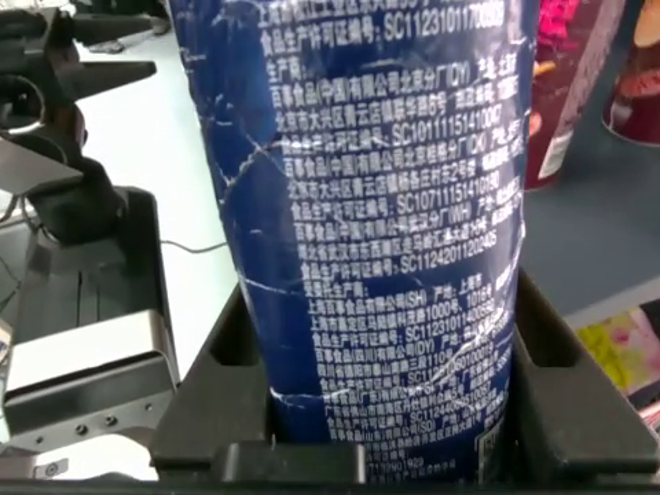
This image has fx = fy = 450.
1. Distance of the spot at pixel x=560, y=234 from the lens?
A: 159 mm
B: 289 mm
B
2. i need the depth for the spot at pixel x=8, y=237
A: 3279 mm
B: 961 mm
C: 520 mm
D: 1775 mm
D
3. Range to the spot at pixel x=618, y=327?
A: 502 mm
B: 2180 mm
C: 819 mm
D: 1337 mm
A
